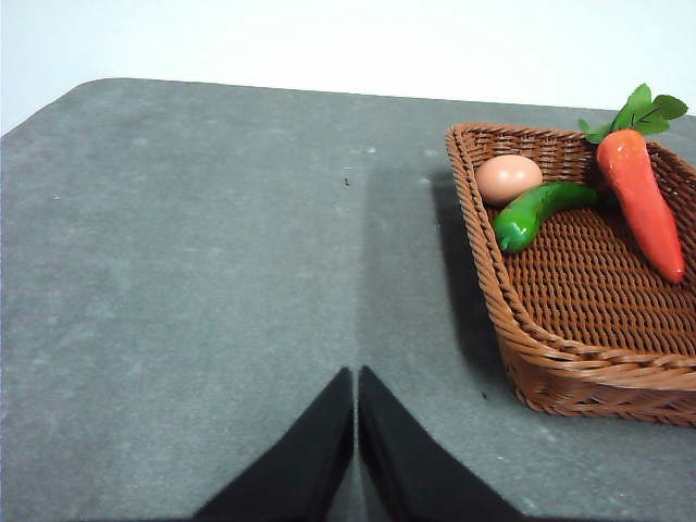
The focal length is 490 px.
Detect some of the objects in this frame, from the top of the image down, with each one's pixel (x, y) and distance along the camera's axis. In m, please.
red carrot: [623, 159], 0.393 m
brown egg: [500, 179], 0.402 m
green chili pepper: [517, 226], 0.345 m
brown wicker basket: [584, 325], 0.305 m

